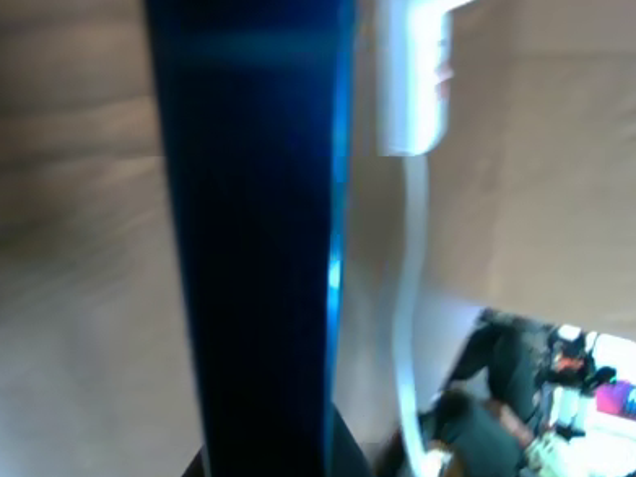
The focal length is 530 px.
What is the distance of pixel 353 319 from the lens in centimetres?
39.8

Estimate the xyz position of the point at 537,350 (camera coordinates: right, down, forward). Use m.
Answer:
(0.919, 0.472, 2.264)

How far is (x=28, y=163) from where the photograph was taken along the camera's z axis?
0.500ft

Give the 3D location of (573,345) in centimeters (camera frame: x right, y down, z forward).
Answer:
(106.8, 45.1, 226.6)

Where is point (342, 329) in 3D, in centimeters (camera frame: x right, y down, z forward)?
(1.7, 6.5, 38.1)

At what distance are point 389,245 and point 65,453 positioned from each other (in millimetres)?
305

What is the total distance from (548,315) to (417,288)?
0.451 meters

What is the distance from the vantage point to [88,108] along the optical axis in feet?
0.550

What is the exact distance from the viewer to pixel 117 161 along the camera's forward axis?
0.596ft

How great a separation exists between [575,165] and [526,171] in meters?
0.066

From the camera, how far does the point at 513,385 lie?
2018 millimetres

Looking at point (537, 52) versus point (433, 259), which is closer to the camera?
point (433, 259)

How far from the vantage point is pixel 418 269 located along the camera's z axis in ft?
1.708

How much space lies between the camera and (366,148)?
366 millimetres

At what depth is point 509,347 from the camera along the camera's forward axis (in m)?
2.078

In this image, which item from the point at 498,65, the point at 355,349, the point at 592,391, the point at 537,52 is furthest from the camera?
the point at 592,391

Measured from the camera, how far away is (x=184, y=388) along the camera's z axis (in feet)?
0.773

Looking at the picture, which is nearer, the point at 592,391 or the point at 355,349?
the point at 355,349

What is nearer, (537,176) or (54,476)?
(54,476)

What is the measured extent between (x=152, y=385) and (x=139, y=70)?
4.92 inches

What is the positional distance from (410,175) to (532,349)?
1.987 m

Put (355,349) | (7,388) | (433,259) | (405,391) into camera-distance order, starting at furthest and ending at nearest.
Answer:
(433,259), (405,391), (355,349), (7,388)

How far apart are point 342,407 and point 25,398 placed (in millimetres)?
280
